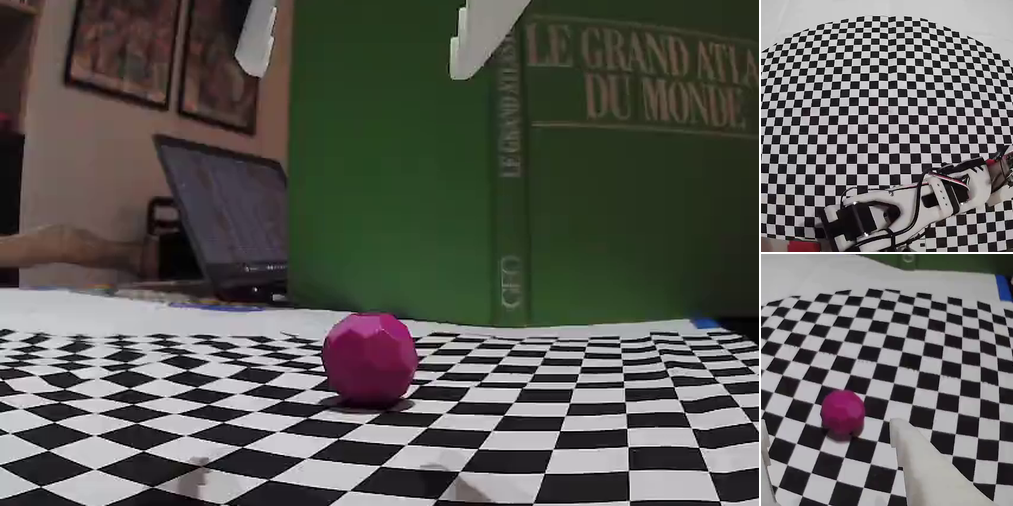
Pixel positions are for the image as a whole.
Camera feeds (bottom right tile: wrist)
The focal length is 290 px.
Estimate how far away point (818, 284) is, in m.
0.363
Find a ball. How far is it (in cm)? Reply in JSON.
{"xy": [842, 413], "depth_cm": 20.2}
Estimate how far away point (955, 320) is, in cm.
31.3
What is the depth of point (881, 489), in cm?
19.4
